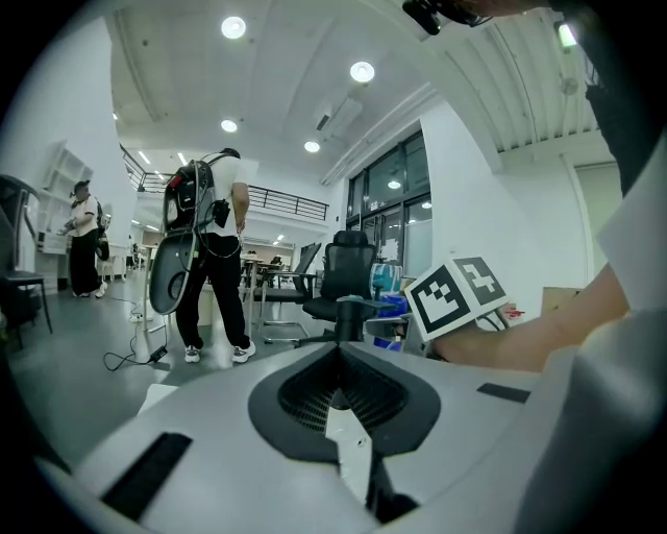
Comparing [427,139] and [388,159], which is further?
[388,159]

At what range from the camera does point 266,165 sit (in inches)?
201.27

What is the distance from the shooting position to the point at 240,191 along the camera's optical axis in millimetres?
848

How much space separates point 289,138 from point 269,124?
834 mm

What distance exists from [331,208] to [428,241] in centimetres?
419.7

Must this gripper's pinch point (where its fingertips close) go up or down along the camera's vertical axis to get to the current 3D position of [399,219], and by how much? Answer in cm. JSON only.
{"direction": "up", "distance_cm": 116.0}

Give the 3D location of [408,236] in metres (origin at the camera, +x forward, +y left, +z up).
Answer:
(3.328, -1.643, 0.672)

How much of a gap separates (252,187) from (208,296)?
5155 millimetres

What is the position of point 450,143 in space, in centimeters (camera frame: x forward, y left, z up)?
(204.4, -211.0, 224.1)

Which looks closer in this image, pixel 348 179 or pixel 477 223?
pixel 477 223

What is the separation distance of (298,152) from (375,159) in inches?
116.43

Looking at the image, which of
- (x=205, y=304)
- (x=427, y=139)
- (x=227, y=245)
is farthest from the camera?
(x=427, y=139)

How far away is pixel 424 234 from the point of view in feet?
9.70

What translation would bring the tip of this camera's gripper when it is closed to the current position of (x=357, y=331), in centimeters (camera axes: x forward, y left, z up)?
(9.1, -2.3, -3.4)

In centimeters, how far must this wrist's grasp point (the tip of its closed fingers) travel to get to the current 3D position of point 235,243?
102.2

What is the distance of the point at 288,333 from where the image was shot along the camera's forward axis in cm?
151.2

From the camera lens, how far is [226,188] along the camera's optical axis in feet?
2.65

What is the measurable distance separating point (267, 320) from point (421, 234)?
125.67 inches

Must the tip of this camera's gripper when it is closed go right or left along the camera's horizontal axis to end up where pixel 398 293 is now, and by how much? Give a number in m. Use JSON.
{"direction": "right", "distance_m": 0.956}

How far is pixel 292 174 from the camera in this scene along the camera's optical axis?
5617mm

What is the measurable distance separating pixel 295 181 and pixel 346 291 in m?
5.81

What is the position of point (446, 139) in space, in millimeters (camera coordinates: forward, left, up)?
(2098, -2091, 2382)

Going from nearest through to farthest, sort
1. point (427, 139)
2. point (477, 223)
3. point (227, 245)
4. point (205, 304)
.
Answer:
point (227, 245) → point (205, 304) → point (477, 223) → point (427, 139)

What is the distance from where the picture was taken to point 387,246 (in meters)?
3.78

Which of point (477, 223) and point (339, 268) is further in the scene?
point (477, 223)

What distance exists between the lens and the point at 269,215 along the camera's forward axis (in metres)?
5.13

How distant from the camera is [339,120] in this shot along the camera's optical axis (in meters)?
3.55
